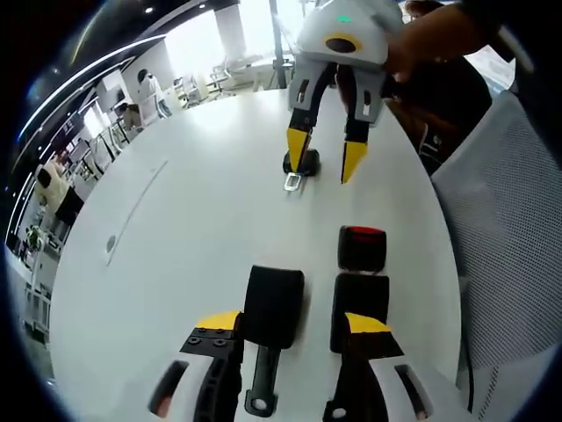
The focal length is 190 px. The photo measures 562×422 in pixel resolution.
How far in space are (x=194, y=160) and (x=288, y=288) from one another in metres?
0.328

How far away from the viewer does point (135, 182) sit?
1.120 feet

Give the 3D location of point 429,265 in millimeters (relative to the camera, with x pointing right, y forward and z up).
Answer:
(168, 173, -48)

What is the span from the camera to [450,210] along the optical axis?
209 millimetres

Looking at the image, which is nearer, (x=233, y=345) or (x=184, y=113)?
(x=233, y=345)

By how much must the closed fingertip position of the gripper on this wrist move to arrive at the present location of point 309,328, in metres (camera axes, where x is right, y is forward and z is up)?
(0.015, 0.042, -0.040)

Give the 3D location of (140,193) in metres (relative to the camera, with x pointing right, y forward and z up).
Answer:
(-0.329, 0.309, 0.068)

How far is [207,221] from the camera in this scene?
241 millimetres

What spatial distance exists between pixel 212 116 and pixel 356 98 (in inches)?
19.40

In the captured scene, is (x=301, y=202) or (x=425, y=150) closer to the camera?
(x=301, y=202)

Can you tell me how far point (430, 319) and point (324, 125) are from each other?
388 millimetres

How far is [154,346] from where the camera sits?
0.140 metres

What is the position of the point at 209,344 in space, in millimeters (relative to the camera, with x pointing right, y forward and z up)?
(-35, 63, -52)

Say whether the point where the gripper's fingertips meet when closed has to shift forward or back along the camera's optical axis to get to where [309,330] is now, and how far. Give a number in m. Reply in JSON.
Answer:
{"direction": "forward", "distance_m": 0.041}

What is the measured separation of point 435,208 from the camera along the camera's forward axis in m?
0.213

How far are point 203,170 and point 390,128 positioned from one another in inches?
15.91

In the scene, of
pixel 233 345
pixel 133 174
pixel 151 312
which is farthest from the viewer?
pixel 133 174

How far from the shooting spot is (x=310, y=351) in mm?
145

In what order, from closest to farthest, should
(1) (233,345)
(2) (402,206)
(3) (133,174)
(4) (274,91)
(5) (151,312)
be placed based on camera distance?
(1) (233,345) → (5) (151,312) → (2) (402,206) → (3) (133,174) → (4) (274,91)

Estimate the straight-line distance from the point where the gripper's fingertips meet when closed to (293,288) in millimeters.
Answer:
39

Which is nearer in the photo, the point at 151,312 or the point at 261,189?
the point at 151,312

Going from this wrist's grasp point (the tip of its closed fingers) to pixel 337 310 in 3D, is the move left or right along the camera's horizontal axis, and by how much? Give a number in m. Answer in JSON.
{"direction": "right", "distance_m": 0.036}

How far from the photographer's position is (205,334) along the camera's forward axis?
2.77 inches

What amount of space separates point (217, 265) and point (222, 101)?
64.2 centimetres

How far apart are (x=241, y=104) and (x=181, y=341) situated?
2.040ft

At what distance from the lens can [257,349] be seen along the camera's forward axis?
0.151 meters

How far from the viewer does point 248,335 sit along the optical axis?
13.9 cm
